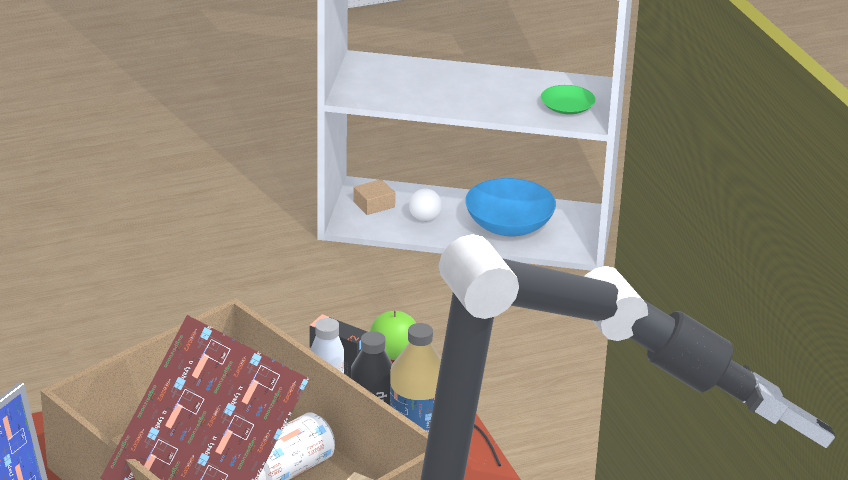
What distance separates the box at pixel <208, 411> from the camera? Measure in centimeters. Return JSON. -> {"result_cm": 246}
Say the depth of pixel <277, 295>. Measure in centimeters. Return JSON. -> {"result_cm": 409}
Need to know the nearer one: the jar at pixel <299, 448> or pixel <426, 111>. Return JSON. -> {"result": "jar at pixel <299, 448>"}
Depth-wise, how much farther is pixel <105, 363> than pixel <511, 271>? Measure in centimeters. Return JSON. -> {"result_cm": 58}
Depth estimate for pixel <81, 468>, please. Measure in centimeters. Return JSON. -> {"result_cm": 254}
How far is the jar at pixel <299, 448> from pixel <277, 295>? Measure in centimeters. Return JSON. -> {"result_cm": 154}
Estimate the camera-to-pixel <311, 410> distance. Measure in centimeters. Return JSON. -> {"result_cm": 266}
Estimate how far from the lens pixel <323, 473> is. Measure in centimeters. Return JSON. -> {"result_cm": 261}
